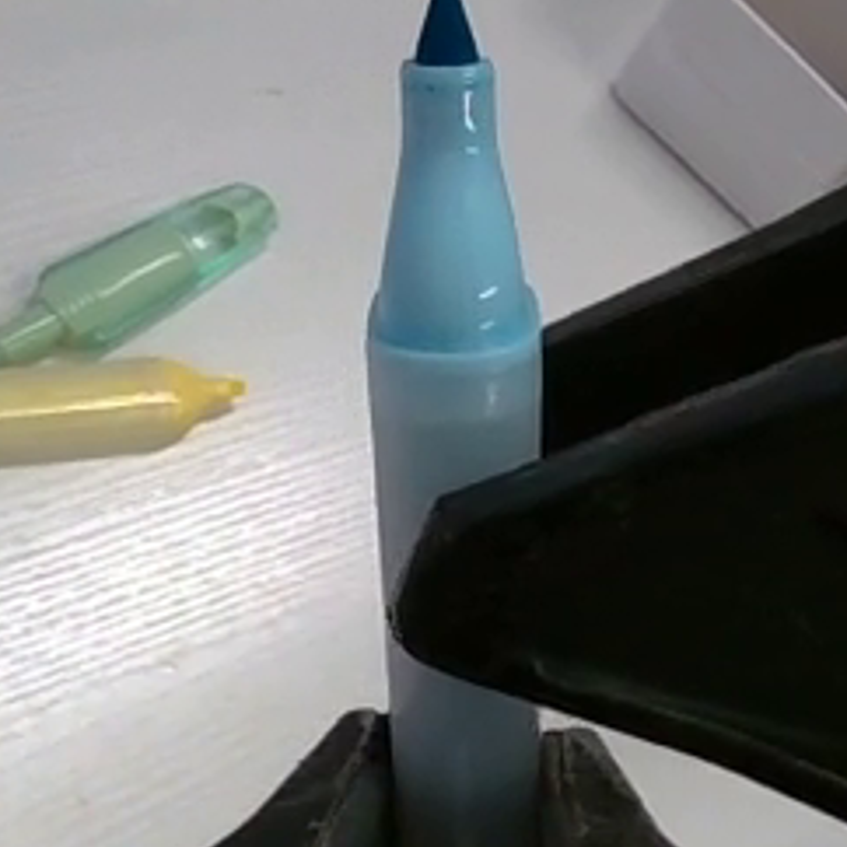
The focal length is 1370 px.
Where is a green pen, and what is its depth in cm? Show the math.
Location: (134, 271)
Opposite edges: (96, 243), (140, 331)
Span in the image = sqrt((140 - 96)^2 + (331 - 243)^2) = 98 px
Actual span ≈ 2.9 cm
Depth = focal length * actual span / span in the image = 1370 * 2.9 / 98 = 40.5 cm
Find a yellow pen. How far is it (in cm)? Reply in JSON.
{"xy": [54, 414], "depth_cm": 37.8}
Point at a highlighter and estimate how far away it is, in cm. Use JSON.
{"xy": [453, 407], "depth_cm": 10.9}
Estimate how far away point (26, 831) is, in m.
0.343
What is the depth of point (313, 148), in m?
0.467
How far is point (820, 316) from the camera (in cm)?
13.3
